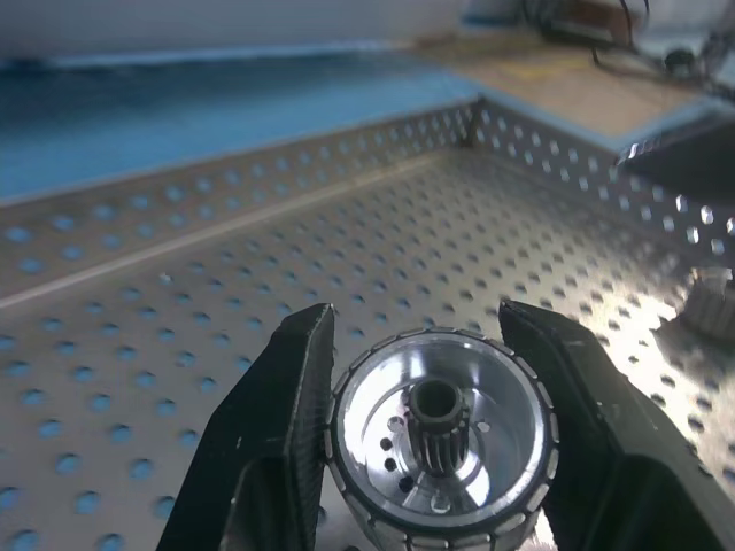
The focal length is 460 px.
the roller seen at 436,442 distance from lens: 0.075 meters
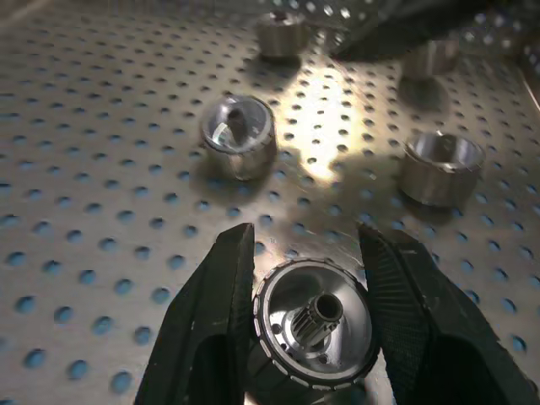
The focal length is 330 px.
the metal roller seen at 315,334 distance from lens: 0.091 meters
